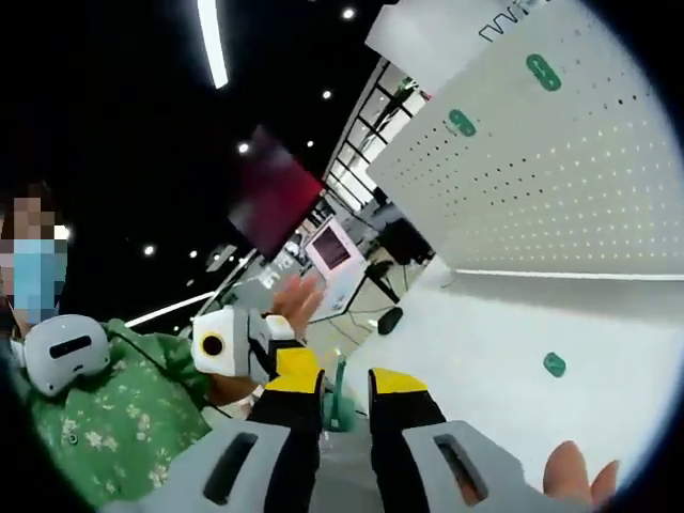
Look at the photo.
In terms of depth, which comes first from the camera: point (284,198) or point (510,312)?
Point (510,312)
depth from camera for point (503,159)
Answer in inches.
Roughly 9.2 in
What's the camera depth reading for point (374,174) (inches)?
Roughly 20.4 in
In this picture, how far from the camera is point (475,196) (inches)?
Roughly 13.2 in
Point (362,145) or point (290,364), farther from camera?
Point (362,145)
